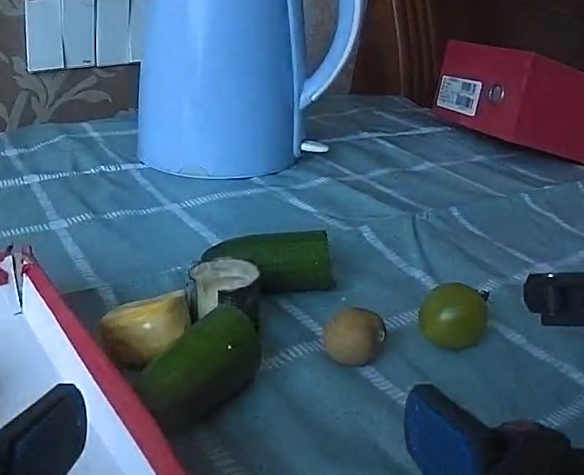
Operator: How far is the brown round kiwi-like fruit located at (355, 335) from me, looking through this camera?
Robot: ~11.6 inches
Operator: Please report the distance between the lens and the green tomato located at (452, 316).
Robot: ~12.3 inches
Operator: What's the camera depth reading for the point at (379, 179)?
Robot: ~22.7 inches
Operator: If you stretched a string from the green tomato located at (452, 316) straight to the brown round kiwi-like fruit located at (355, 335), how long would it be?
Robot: ~2.1 inches
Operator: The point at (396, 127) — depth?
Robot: ~29.4 inches
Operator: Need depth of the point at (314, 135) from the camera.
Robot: ~27.1 inches
